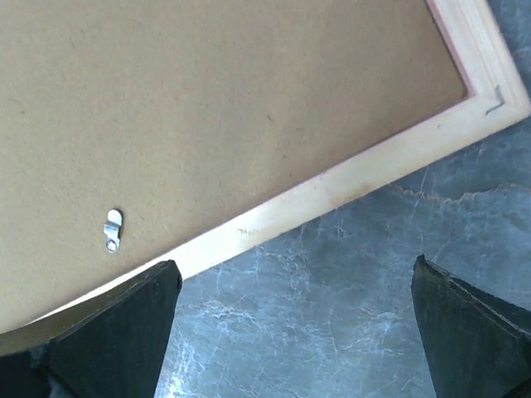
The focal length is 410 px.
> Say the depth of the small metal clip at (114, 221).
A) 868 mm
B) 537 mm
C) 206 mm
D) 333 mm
C
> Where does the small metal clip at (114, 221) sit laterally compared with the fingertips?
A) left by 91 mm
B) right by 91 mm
A
